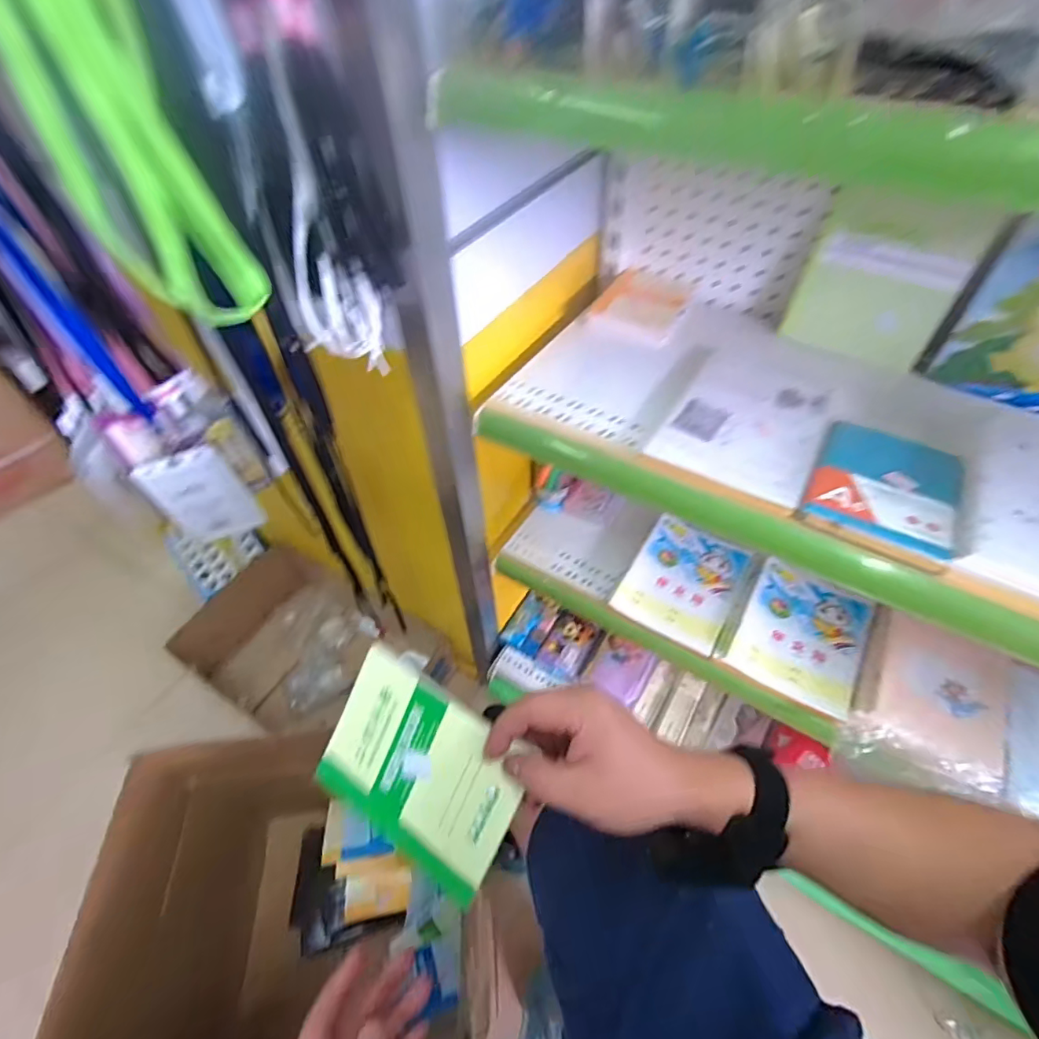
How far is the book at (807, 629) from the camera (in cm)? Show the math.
Endpoints: (741, 614), (861, 669)
Physical size ~ 16.9 cm
Size in the image = sqrt((861 - 741)**2 + (669 - 614)**2) = 132 px
Focal length ~ 510 px
Distance = focal length * physical size / size in the image = 510 * 16.9 / 132 = 65.3 cm
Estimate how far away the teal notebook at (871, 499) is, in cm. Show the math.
Endpoints: (812, 467), (960, 519)
Physical size ~ 13.8 cm
Size in the image = sqrt((960 - 812)**2 + (519 - 467)**2) = 157 px
Distance = focal length * physical size / size in the image = 510 * 13.8 / 157 = 44.8 cm
